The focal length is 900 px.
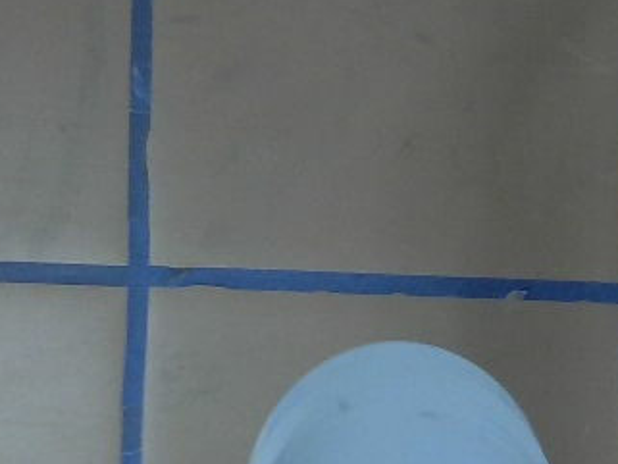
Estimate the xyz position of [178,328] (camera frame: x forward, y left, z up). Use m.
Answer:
(0.427, 0.062, -0.046)

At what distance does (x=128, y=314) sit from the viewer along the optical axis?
42.8cm

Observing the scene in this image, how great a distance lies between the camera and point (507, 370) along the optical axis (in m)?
0.421

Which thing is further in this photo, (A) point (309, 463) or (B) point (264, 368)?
(B) point (264, 368)

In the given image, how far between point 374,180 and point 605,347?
0.134 metres

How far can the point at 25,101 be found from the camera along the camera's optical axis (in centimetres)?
42.3

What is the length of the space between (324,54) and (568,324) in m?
0.170

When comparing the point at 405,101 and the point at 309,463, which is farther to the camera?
the point at 405,101

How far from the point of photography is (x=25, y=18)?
42.0 centimetres

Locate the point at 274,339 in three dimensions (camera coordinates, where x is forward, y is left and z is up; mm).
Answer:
(425, 16, -51)

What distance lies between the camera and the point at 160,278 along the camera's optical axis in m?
0.426

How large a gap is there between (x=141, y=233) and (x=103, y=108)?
0.200 ft

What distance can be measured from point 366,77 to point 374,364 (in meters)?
0.243

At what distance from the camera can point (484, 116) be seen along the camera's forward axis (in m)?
0.412

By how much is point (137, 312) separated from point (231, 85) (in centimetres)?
11.6

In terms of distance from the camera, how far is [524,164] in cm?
41.3

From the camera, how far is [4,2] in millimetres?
420

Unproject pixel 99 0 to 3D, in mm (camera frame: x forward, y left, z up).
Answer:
(418, 97, 107)

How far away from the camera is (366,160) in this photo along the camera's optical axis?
41.6 centimetres

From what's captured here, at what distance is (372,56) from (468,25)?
4.6 centimetres

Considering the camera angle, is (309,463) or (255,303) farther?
(255,303)
